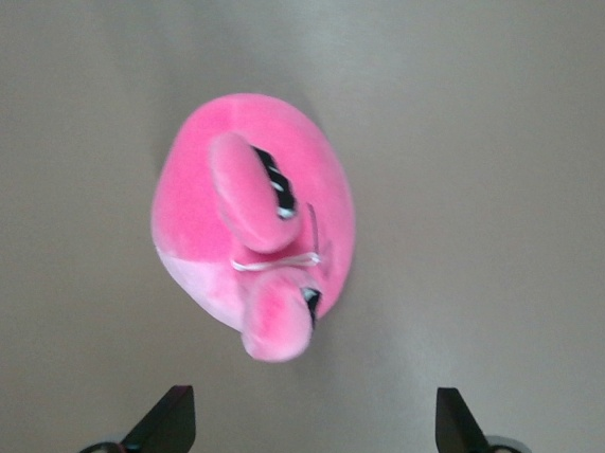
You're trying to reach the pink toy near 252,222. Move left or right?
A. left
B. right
A
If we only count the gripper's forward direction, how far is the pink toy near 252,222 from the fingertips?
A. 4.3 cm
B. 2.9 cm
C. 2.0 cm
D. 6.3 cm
A
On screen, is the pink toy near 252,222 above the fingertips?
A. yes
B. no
A
